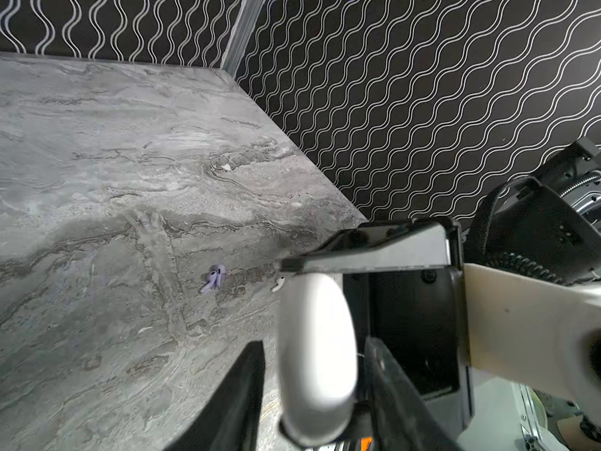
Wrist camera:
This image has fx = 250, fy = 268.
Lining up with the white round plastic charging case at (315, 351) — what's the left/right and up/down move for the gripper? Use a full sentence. To center the white round plastic charging case at (315, 351) on the tool axis, the gripper moves 0 mm right and 23 mm up.
